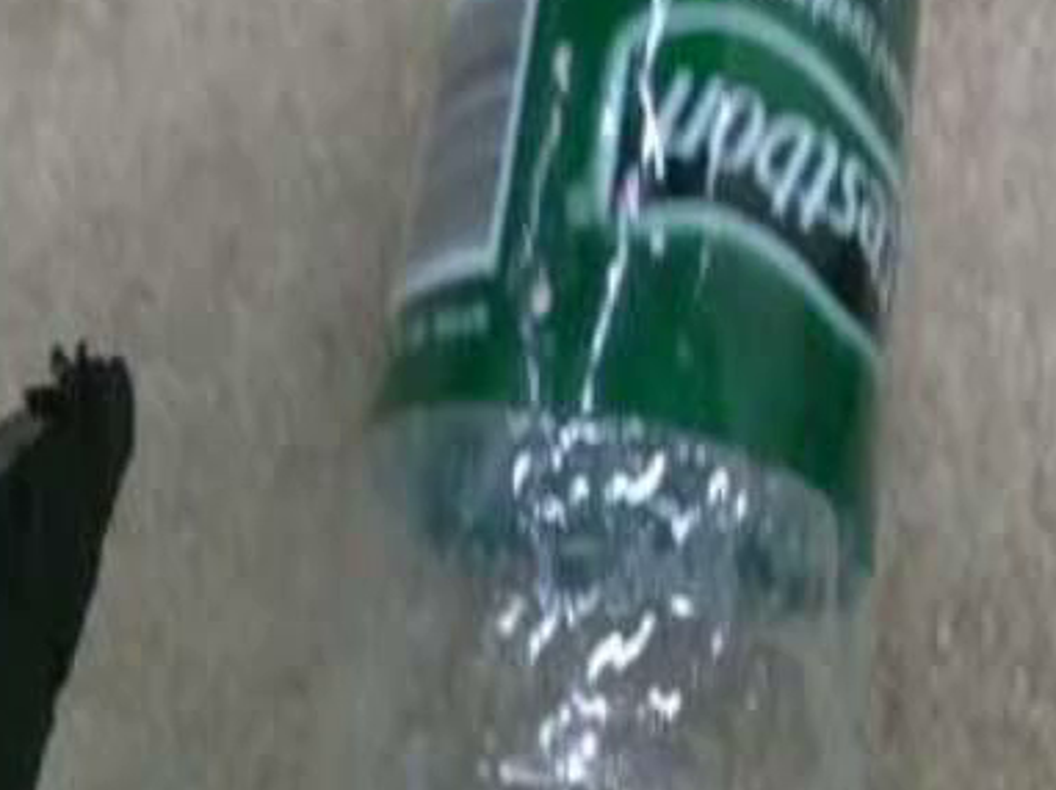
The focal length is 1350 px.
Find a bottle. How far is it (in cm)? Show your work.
Pixel: (590, 777)
Endpoints: (374, 418), (873, 456)
Span in the image = √((873 − 374)² + (456 − 418)²) = 500 px
Real span ≈ 5.0 cm
Depth = focal length × real span / span in the image = 1350 × 5.0 / 500 = 13.5 cm
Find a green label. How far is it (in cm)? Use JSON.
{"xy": [664, 178], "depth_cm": 12.8}
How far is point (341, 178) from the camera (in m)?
0.191
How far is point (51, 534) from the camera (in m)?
0.111
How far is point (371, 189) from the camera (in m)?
0.191
